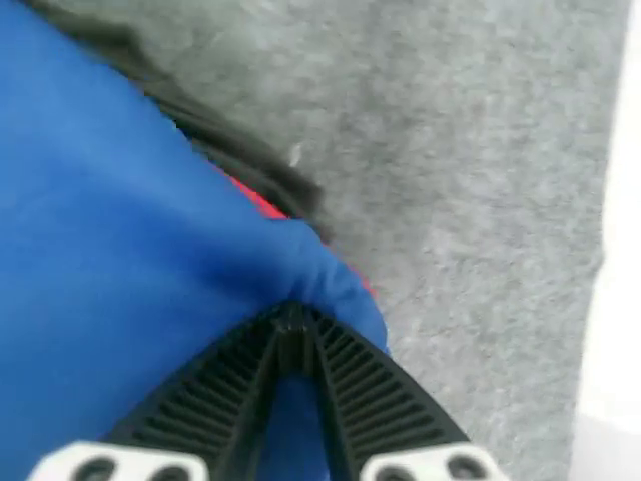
Is the surface at [561, 19] in front of the surface at [345, 135], as seen from the camera? Return a boolean. False
The surface at [454, 123] — depth? About 20.7 centimeters.
For this image, determine the depth of the surface at [481, 35]. About 20.7 centimeters.
What's the spatial distance between the surface at [483, 229] and the surface at [473, 408]? About 9.3 centimeters.
Give me the depth of the surface at [467, 124]. About 21.0 centimeters.
